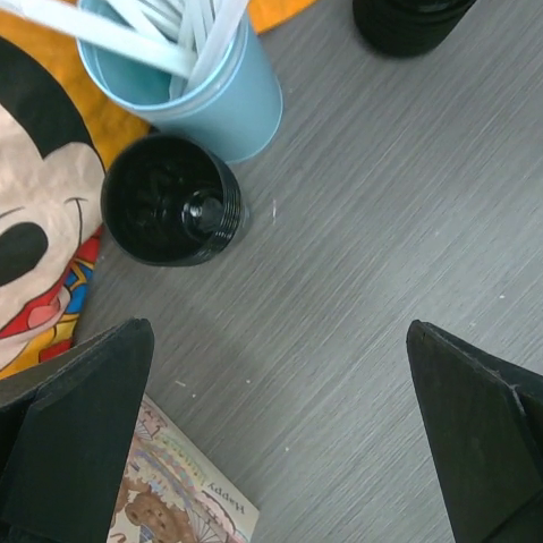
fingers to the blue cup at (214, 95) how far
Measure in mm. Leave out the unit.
186
